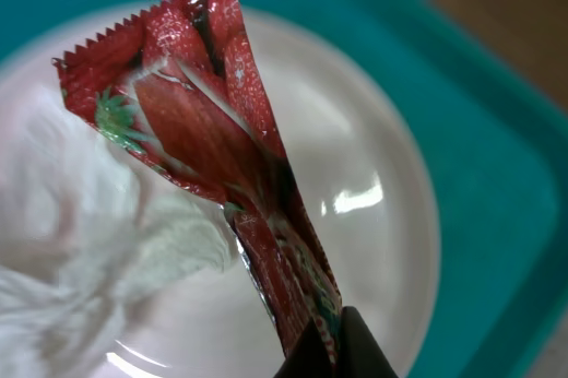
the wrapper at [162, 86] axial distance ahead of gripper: 3 centimetres.
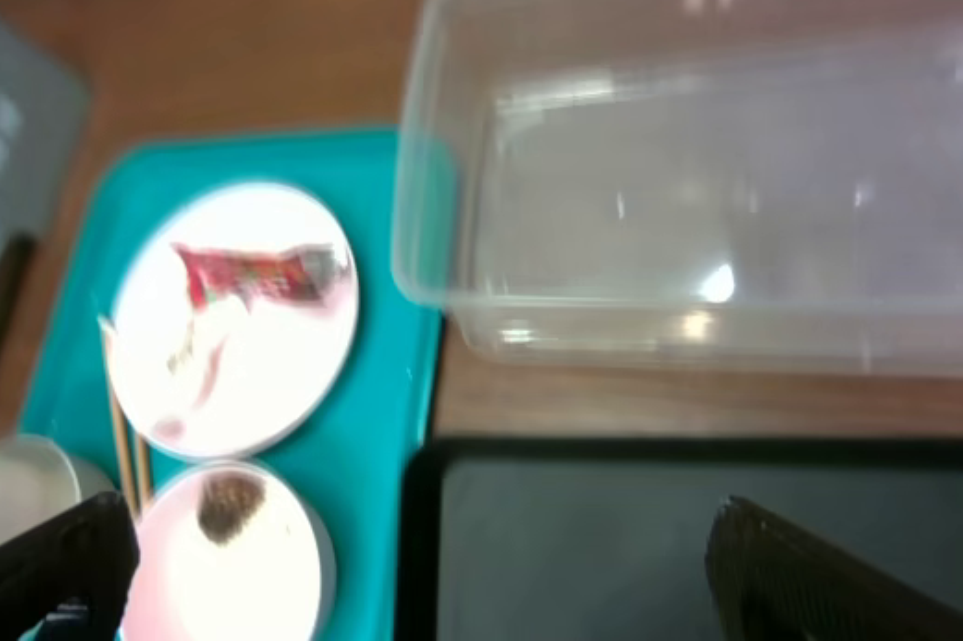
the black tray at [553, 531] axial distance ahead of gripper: 16 centimetres.
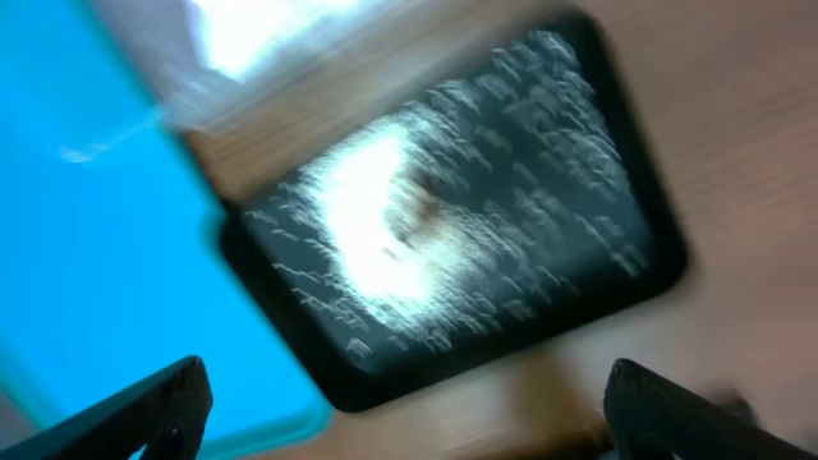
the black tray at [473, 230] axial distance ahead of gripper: 19 centimetres.
